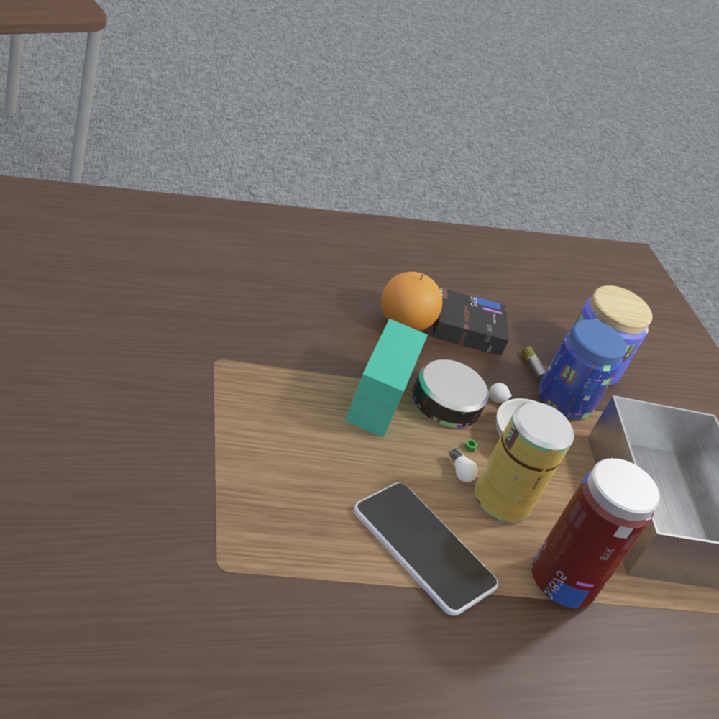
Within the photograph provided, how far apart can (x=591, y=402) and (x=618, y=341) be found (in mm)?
80

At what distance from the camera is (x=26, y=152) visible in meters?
2.623

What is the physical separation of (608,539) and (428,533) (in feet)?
0.601

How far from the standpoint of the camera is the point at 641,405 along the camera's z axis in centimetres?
125.7

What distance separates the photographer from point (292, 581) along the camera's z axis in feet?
3.312

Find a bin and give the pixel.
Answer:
(679,482)

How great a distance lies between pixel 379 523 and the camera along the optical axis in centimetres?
108.3

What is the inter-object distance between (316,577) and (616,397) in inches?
17.28

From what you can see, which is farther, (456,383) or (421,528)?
(456,383)

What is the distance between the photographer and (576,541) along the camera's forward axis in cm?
102.8

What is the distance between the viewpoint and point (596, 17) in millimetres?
4499

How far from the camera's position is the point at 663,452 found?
4.288 ft

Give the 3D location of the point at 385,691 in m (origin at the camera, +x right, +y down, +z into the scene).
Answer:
(0.022, 0.292, 0.950)

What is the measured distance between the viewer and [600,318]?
4.336ft

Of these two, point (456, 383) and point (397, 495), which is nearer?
point (397, 495)

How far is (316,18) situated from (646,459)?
9.084 ft

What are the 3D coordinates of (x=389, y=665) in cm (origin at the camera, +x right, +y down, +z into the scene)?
(2.7, 27.5, 97.1)
